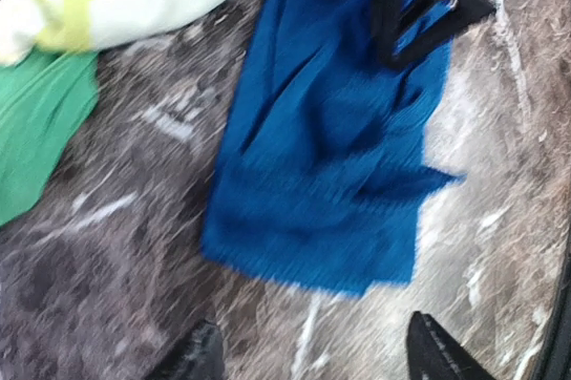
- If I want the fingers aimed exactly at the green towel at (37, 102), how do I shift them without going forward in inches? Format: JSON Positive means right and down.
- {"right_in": -7.0, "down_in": -1.4}
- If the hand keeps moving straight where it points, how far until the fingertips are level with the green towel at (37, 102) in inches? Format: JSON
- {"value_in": 4.6}
